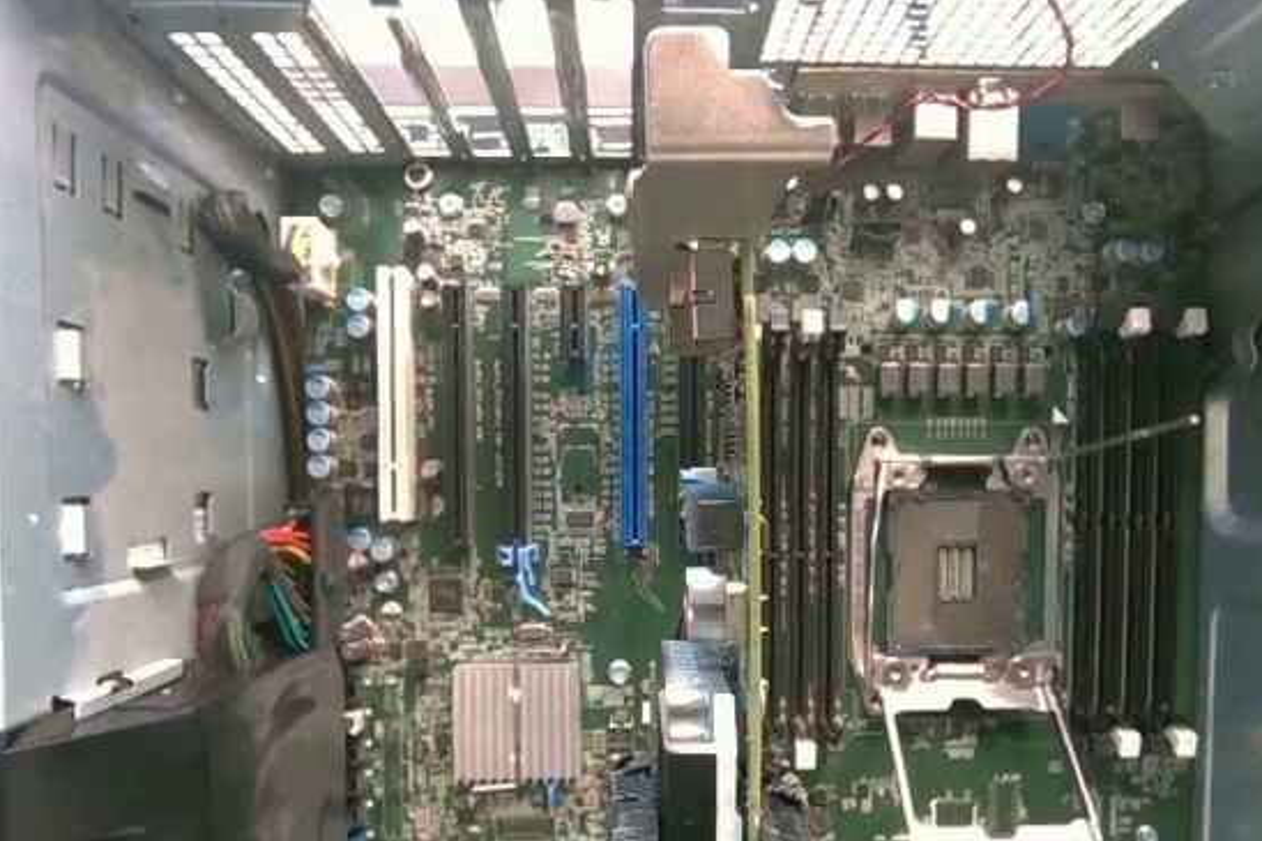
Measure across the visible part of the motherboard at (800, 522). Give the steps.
Physical size: about 30.2 cm
Edge pixels: (352, 528), (1193, 517)
Size in pixels = sqrt((1193 - 352)^2 + (528 - 517)^2) = 841 px
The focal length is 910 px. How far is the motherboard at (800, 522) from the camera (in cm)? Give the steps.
Depth = focal length * physical size / size in pixels = 910 * 30.2 / 841 = 32.7 cm
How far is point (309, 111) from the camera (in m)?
0.268
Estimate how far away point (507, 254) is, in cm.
31.9
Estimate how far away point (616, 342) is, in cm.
32.1
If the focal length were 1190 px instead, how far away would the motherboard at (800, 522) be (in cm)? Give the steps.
Depth = focal length * physical size / size in pixels = 1190 * 30.2 / 841 = 42.7 cm
